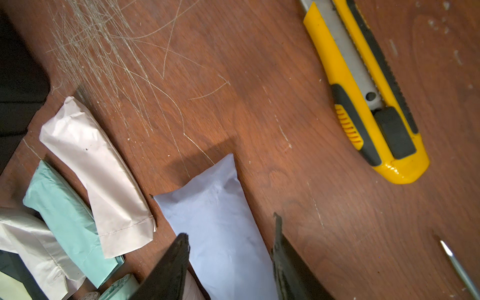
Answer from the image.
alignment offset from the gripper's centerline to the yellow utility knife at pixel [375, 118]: 9cm right; 6cm up
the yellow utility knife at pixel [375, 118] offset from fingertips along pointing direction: 5cm
